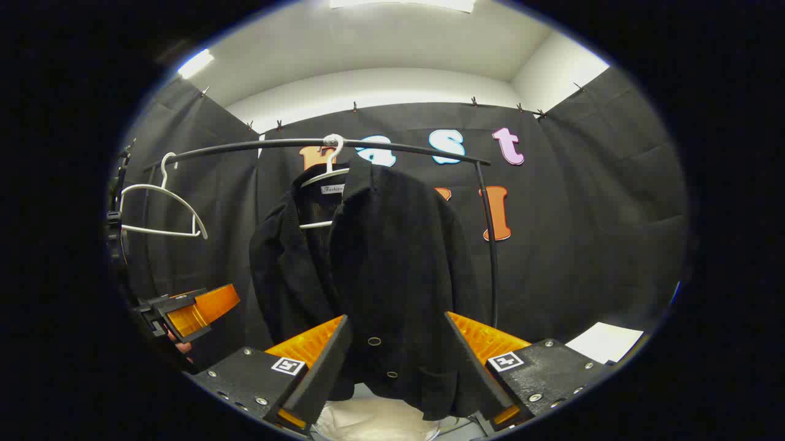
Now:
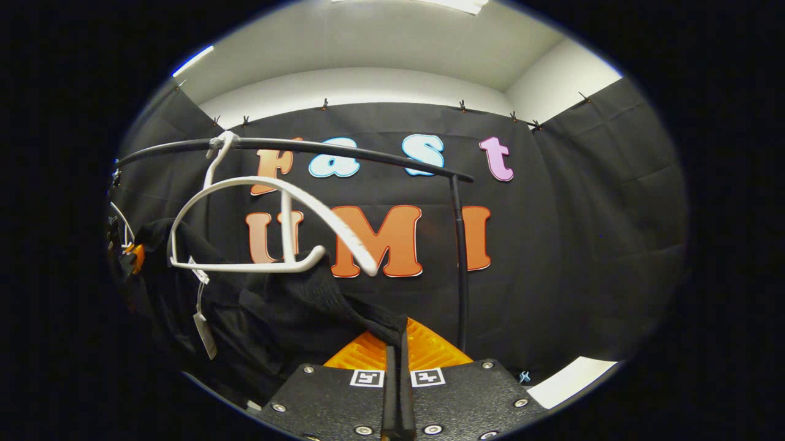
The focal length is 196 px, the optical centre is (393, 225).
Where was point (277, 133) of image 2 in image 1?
[315, 134]
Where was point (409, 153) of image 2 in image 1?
[435, 146]
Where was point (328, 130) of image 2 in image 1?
[363, 130]
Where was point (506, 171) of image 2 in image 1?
[517, 156]
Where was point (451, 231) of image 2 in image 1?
[479, 207]
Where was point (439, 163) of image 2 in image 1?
[461, 152]
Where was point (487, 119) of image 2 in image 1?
[497, 112]
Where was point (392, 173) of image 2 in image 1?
[423, 163]
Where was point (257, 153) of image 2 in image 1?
[300, 152]
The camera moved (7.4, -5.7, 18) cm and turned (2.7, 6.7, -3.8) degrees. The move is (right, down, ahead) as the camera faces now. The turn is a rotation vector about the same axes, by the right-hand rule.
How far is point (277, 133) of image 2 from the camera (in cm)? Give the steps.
Match in image 1: (315, 134)
Lens distortion: too large to triangulate
Depth by eye ≈ 85.5 cm
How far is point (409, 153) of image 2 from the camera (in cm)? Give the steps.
Match in image 1: (435, 146)
Lens distortion: too large to triangulate
Depth by eye ≈ 85.2 cm
